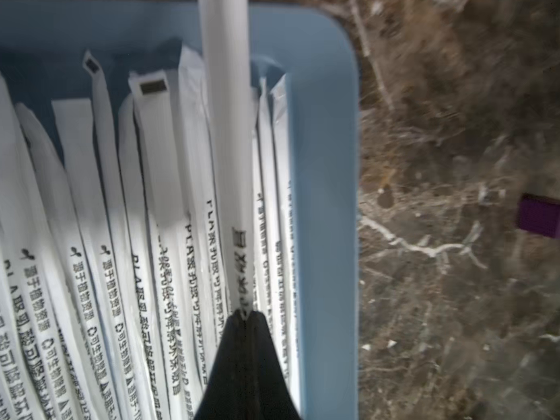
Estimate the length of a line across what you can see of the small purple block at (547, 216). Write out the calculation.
Physical span ≈ 3.3 cm
Edges: (544, 236), (551, 198)
Apparent span = √((551 - 544)² + (236 - 198)²) = 39 px
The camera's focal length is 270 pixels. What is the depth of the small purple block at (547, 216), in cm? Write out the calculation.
Depth = focal length × physical span / apparent span = 270 × 3.3 / 39 = 22.8 cm
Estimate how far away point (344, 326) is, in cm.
14.4
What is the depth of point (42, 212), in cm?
10.8
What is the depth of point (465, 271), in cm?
24.2
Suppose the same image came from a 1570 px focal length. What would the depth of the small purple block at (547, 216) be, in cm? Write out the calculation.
Depth = focal length × physical span / apparent span = 1570 × 3.3 / 39 = 132.8 cm
